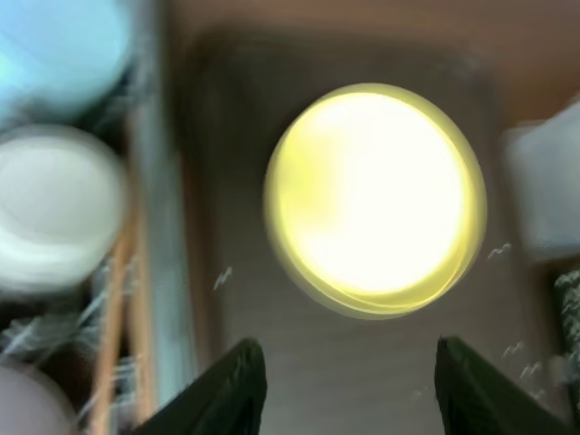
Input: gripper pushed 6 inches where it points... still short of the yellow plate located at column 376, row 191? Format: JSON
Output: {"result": true}
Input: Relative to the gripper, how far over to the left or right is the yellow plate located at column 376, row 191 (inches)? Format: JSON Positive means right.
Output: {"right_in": 1.1}
